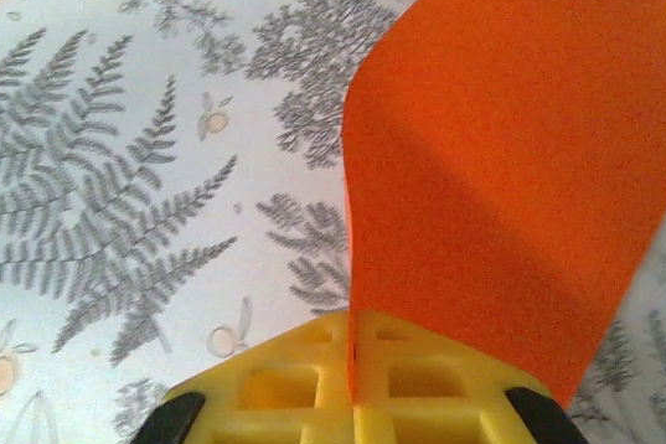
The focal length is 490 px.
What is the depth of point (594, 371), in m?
0.132
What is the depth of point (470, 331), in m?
0.137
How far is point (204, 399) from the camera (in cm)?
6.1
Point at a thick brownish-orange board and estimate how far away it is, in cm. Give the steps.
Position in the image: (530, 114)
Endpoints: (363, 67), (662, 217)
Size in pixels = √((662 - 363)² + (217 - 67)²) = 335 px
Physical size ≈ 10.8 cm
Depth = focal length · physical size / size in pixels = 490 · 10.8 / 335 = 15.8 cm
